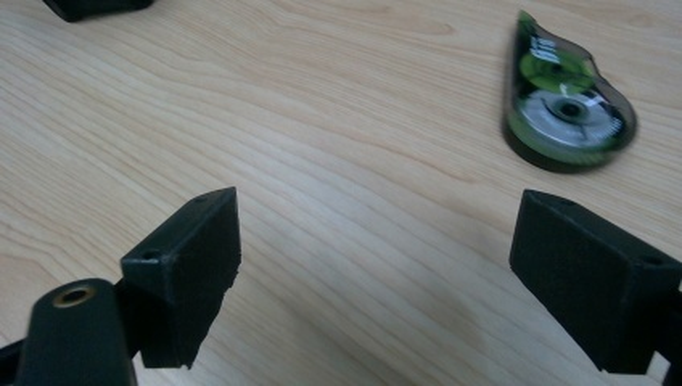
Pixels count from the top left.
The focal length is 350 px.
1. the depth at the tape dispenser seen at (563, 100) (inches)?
approximately 5.7 inches
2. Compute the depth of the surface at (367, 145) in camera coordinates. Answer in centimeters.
approximately 15.6 centimeters
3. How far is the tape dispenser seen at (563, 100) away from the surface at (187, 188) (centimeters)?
approximately 16.3 centimeters
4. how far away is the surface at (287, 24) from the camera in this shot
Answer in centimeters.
approximately 20.9 centimeters
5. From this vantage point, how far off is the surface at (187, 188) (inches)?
approximately 5.8 inches
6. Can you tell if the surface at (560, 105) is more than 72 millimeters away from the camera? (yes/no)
yes
